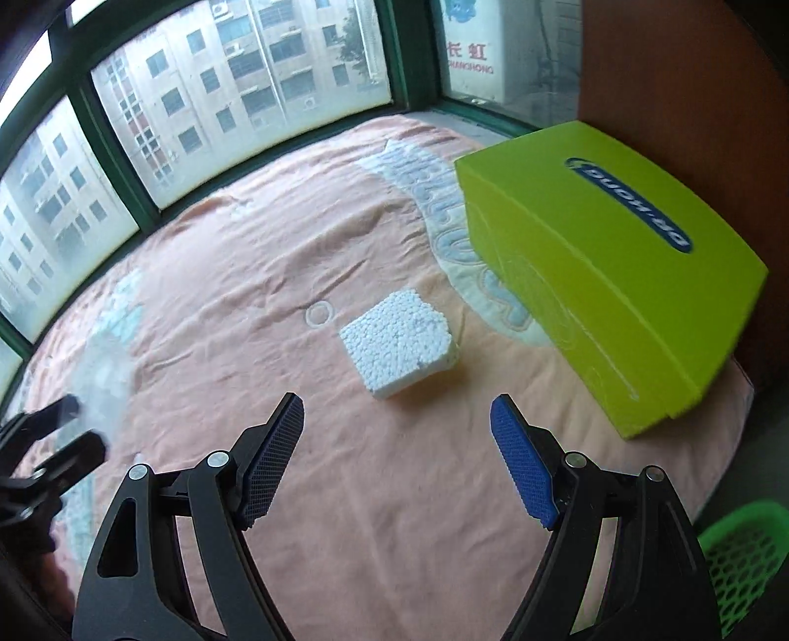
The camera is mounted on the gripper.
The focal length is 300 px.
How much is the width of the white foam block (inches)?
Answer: About 2.5 inches.
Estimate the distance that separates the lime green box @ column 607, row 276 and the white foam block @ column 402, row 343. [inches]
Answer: Roughly 4.7 inches.
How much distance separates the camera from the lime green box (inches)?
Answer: It's 4.5 inches away.
